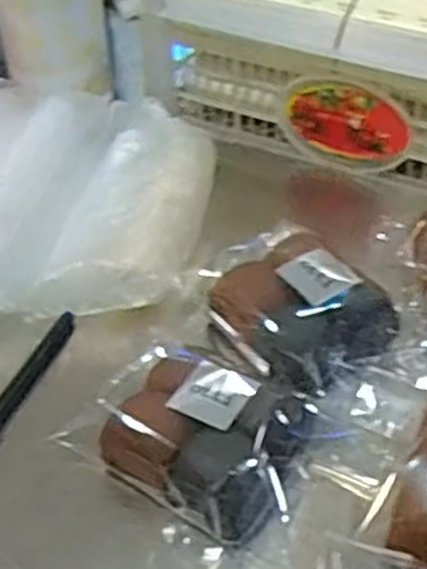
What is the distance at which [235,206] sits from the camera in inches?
29.75

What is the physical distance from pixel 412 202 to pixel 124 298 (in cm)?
28.2

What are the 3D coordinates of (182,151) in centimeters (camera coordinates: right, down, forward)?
(-2.6, -10.8, 64.9)

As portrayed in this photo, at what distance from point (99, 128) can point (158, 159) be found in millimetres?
77

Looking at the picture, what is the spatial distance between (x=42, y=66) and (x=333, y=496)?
1.531ft

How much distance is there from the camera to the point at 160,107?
728 mm

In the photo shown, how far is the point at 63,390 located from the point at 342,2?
1.226 ft

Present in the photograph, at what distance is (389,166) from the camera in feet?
2.29

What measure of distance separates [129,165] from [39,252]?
0.396 feet

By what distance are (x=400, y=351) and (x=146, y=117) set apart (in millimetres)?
306

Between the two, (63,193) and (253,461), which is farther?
(63,193)

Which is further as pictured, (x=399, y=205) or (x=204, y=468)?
(x=399, y=205)

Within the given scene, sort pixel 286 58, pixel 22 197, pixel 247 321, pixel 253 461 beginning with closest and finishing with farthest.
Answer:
pixel 253 461, pixel 247 321, pixel 22 197, pixel 286 58

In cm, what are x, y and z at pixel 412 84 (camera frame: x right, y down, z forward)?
(15.2, -15.4, 62.8)

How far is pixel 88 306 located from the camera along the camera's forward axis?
0.57 m

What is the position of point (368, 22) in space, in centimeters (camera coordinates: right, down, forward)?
(11.9, -20.4, 63.0)

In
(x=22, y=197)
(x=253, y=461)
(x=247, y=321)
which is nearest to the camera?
(x=253, y=461)

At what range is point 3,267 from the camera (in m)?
0.56

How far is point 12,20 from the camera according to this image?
28.25 inches

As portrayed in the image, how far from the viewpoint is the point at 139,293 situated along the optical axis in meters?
0.56

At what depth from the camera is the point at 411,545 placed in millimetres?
419

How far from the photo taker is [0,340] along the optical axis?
570 mm

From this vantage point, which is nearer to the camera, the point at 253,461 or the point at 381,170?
the point at 253,461
